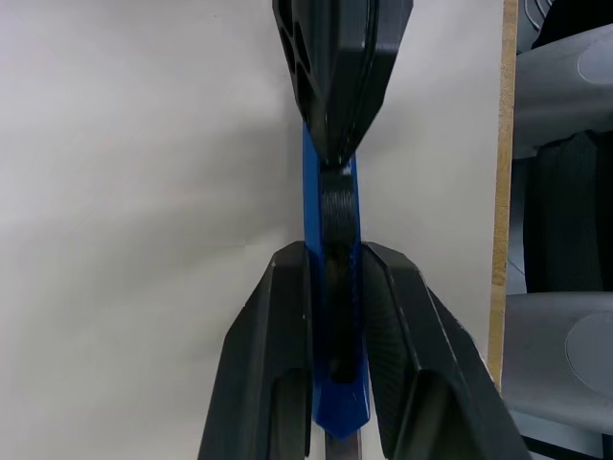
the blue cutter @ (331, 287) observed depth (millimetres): 89
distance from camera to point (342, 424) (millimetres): 86
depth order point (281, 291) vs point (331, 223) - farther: point (331, 223)
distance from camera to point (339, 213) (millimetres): 94
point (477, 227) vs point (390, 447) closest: point (390, 447)
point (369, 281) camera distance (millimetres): 85
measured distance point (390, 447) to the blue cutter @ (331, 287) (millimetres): 35
